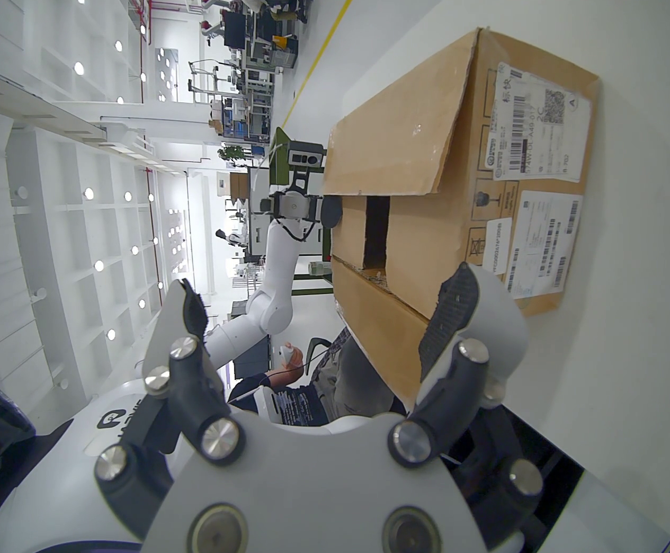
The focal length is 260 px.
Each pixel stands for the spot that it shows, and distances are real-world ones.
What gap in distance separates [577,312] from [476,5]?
0.43m

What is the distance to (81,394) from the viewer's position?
13.545 feet

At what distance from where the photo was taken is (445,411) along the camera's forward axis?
6.3cm

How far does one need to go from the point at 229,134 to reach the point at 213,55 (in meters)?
1.59

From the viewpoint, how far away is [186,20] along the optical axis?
4938 mm

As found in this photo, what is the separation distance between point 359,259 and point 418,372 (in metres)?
0.18

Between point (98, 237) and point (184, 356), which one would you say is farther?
point (98, 237)

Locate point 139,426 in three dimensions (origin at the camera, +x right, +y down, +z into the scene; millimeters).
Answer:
(-55, 42, 67)

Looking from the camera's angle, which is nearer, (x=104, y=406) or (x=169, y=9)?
(x=104, y=406)

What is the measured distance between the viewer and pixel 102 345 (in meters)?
4.68

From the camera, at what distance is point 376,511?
48 millimetres

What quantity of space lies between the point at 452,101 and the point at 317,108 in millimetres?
3045

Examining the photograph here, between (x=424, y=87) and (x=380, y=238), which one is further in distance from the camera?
(x=380, y=238)

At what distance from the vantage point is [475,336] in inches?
3.13

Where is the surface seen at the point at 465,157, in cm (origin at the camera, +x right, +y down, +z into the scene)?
(9.9, -9.0, 18.8)

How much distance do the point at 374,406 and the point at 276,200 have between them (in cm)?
73.7

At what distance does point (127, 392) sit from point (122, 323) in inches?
272.07

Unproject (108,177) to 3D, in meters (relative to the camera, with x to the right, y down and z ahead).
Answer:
(-5.034, -2.180, 5.085)

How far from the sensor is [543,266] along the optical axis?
0.24m

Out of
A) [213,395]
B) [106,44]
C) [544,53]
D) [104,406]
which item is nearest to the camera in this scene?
[213,395]

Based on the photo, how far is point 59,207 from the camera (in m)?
3.92

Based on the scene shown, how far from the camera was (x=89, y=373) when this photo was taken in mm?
4327

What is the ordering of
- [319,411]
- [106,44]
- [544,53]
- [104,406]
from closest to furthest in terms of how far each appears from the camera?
1. [544,53]
2. [104,406]
3. [319,411]
4. [106,44]
